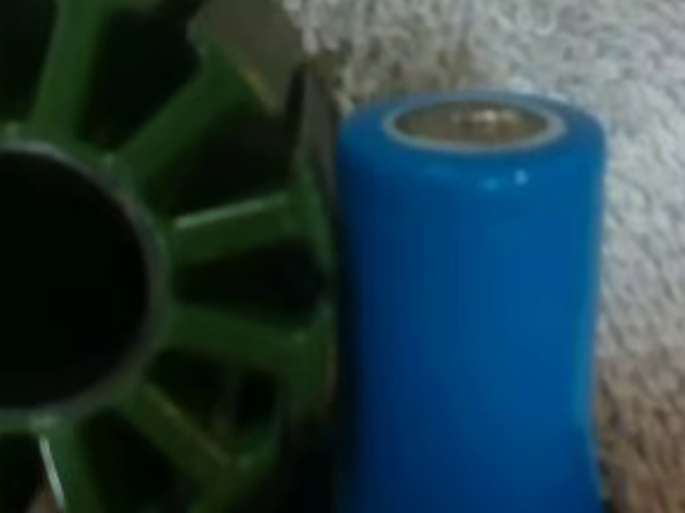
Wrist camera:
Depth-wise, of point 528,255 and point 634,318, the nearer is point 528,255.
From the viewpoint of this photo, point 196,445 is 9.3 centimetres away.
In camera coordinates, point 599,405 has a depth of 13.6 centimetres.
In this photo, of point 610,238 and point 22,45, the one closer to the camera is point 22,45.
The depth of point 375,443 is 9.7 centimetres.
